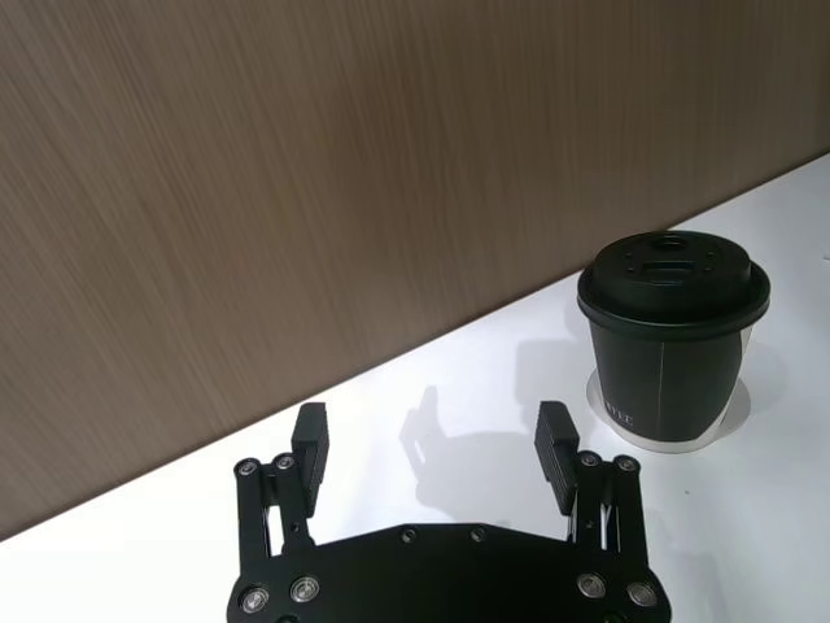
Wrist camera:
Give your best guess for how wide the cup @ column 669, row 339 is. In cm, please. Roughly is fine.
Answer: Just about 9 cm.
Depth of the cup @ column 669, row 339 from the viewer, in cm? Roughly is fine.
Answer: Somewhere near 23 cm.
